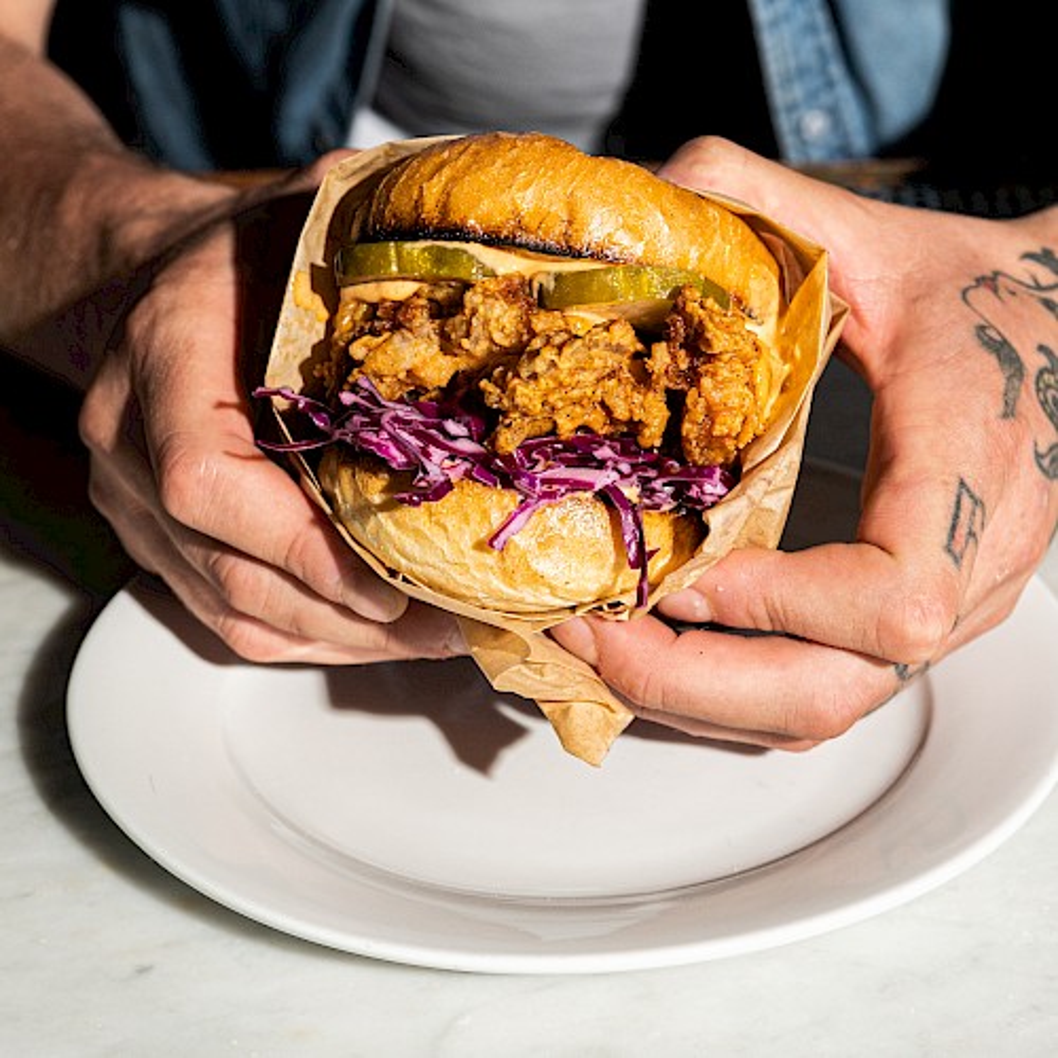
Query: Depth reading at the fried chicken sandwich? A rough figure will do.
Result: About 58 centimetres.
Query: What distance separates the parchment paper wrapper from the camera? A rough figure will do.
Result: About 60 centimetres.
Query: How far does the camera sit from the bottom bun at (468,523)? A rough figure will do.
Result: About 60 centimetres.
